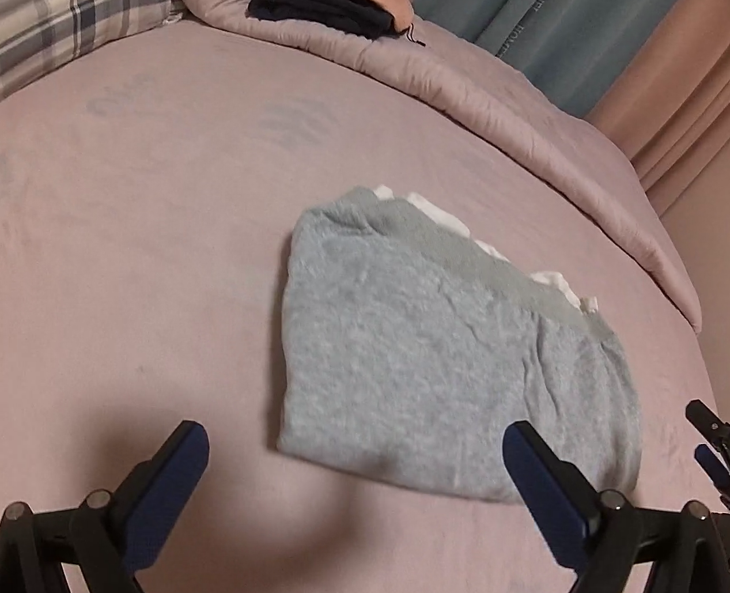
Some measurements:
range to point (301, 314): 207mm.
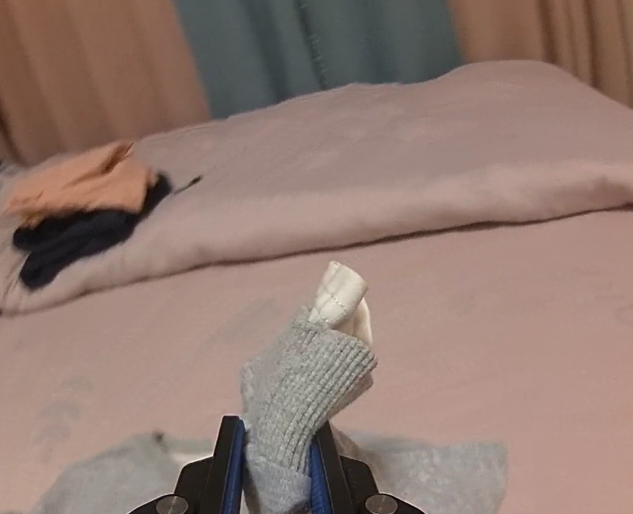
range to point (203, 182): 801mm.
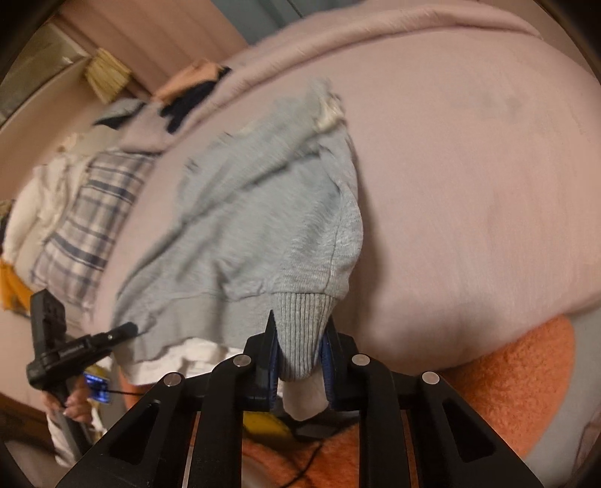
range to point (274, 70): 525mm.
